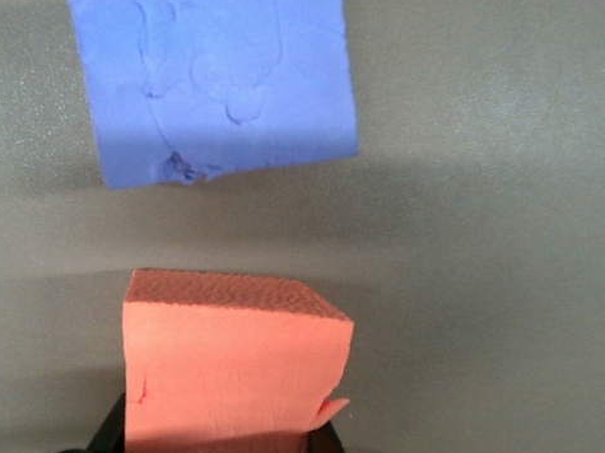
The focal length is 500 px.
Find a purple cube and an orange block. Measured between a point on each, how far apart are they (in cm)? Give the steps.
Purple cube: at (210, 56), depth ≈ 11.3 cm
Orange block: at (229, 387), depth ≈ 13.2 cm
Offset across the image ≈ 8.1 cm
Depth offset = 13.2 - 11.3 = 1.9 cm
Total distance = √(offset across the image² + depth offset²) = √(8.1² + 1.9²) = 8.3 cm
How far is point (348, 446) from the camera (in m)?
0.203
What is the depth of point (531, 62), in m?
0.183
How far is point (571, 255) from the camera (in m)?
0.200
